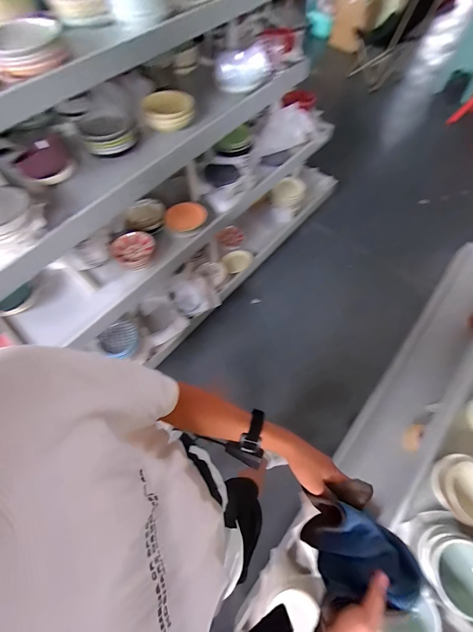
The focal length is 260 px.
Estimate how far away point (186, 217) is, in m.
1.25
